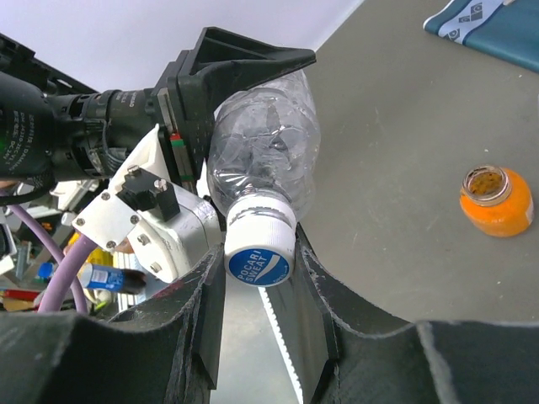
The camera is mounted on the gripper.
Name the object, the squat orange bottle or the blue label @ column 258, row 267, that is farther from the gripper's fingertips.
Options: the squat orange bottle | the blue label
the squat orange bottle
To get to the white cap @ column 261, row 240, which way along the depth axis does the squat orange bottle move, closer to the camera or farther from it?
Options: closer | farther
closer
Horizontally in the photo, is the path from the white cap @ column 261, row 240 to the squat orange bottle to the right or to the left?
Options: left | right
right
